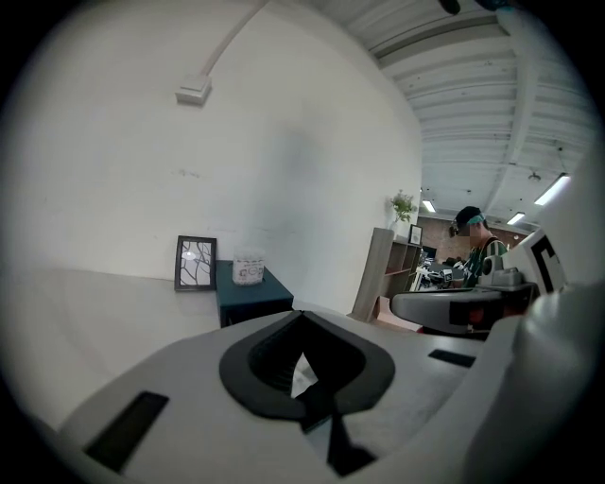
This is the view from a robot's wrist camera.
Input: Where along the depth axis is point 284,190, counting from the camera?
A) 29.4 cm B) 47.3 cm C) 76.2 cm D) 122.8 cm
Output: B
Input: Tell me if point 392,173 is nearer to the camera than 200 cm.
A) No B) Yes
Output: B
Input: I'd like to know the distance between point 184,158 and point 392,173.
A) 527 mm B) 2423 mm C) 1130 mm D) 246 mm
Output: C
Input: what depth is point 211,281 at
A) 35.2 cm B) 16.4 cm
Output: A
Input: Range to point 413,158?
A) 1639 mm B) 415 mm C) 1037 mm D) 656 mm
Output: C
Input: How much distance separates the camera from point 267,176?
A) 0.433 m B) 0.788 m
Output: A
